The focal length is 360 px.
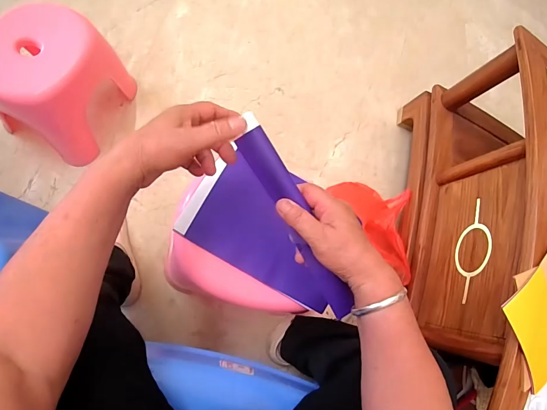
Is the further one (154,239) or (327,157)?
(327,157)

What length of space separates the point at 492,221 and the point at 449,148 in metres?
0.289

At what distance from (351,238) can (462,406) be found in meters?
0.704

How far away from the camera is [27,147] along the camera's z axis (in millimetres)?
872

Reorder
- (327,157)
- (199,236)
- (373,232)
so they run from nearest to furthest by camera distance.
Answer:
1. (199,236)
2. (373,232)
3. (327,157)

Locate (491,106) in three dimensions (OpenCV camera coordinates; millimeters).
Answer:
(827, -388, 1162)

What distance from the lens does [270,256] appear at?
1.854ft

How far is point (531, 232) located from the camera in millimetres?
444

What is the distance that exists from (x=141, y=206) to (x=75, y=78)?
355mm

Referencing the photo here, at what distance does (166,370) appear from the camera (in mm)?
472

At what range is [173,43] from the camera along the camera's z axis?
95.2 cm

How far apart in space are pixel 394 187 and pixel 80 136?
0.839m

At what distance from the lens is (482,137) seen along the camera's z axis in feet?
2.700

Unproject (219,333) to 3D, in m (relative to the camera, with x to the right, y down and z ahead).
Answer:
(-0.128, 0.306, 0.820)

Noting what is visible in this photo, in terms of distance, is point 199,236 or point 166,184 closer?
point 199,236

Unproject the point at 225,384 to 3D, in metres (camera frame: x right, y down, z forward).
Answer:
(-0.068, 0.260, 0.477)

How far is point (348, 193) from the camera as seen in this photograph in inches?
33.83

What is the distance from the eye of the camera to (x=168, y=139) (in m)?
0.333

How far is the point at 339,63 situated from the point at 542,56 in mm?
610

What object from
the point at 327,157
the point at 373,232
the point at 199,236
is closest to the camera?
the point at 199,236

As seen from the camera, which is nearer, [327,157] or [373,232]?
[373,232]

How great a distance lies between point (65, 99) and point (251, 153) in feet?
1.725

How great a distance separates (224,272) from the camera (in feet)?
1.860
